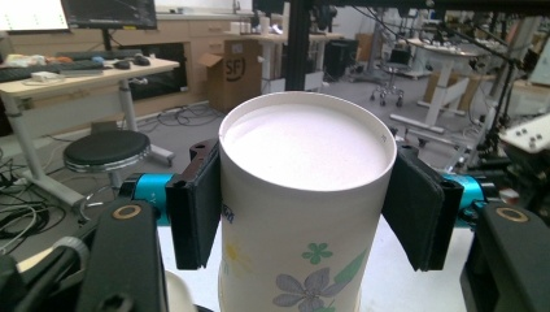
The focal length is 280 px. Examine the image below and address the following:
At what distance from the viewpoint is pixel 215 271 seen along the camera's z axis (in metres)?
0.379

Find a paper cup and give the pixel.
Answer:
[305, 195]

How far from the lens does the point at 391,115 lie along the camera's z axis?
2.767 m

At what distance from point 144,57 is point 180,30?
3.746 feet

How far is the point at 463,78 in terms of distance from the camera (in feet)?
8.701

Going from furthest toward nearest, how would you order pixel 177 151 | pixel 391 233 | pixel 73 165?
pixel 177 151 > pixel 73 165 > pixel 391 233

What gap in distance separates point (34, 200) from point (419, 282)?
174.2 cm

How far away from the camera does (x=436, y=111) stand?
7.995ft

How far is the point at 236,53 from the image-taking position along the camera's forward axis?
2.470 meters

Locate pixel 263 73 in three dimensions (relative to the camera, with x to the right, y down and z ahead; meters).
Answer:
(-0.091, -0.669, 2.288)

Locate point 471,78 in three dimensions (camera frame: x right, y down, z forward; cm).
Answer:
(200.6, -78.9, 285.4)

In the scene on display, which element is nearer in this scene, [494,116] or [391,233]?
[391,233]

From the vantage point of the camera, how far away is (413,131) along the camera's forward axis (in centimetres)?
227.4

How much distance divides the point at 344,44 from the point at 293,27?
3.041 m

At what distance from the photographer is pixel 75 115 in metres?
1.576

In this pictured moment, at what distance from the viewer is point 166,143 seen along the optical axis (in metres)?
2.068

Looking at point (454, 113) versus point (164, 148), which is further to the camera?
point (454, 113)

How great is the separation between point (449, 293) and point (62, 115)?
1844 mm
